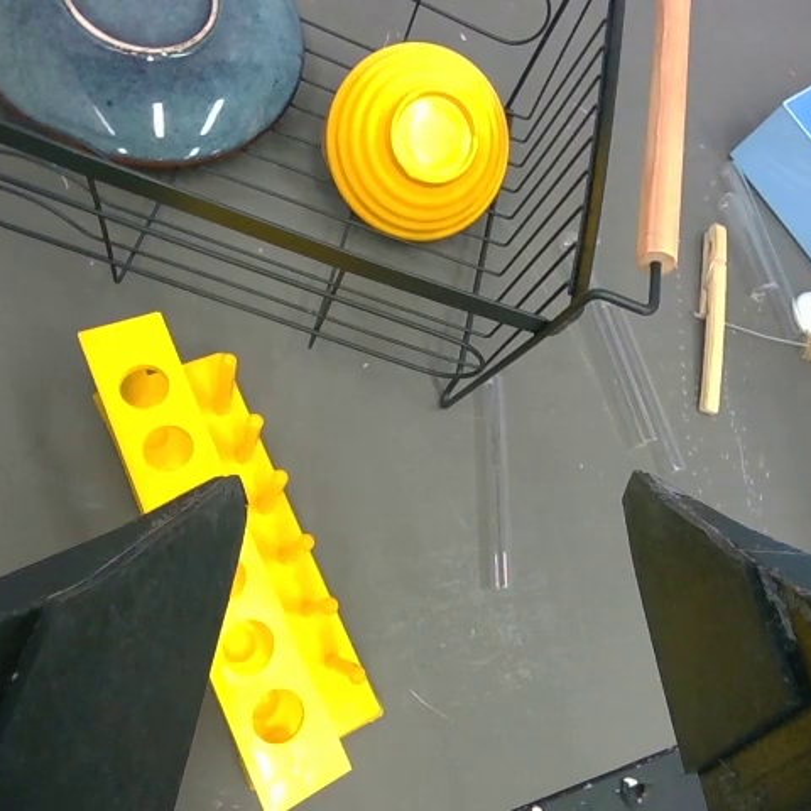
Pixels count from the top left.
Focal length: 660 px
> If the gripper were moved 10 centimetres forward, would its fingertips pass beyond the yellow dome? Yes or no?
no
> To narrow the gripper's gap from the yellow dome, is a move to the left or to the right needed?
left
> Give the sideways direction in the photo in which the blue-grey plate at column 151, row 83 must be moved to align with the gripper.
right
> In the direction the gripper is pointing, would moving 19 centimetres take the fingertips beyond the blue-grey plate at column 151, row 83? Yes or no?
no
